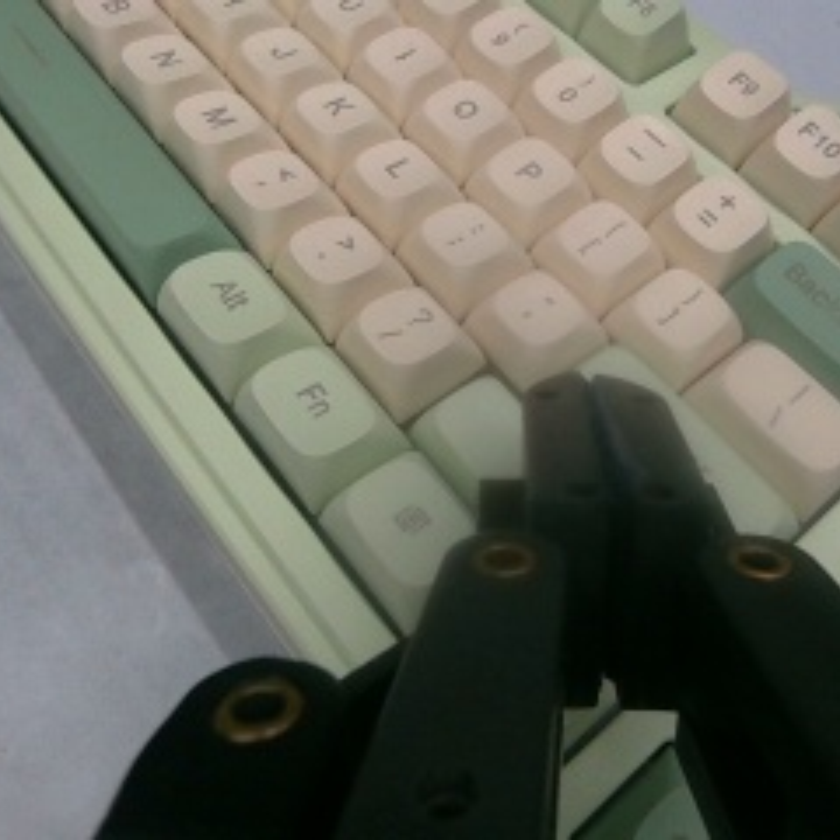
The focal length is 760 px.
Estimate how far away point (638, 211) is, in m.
0.137
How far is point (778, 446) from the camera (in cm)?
11.5
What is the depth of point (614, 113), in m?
0.144
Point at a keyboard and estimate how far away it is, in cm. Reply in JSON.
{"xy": [362, 208], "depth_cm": 13.3}
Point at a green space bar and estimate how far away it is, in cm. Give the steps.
Position in the image: (152, 218)
Edges: (41, 156), (118, 96)
Size in the image = sqrt((118 - 41)**2 + (156 - 96)**2) = 98 px
Physical size ~ 1.7 cm
Depth = focal length * physical size / size in the image = 760 * 1.7 / 98 = 13.2 cm
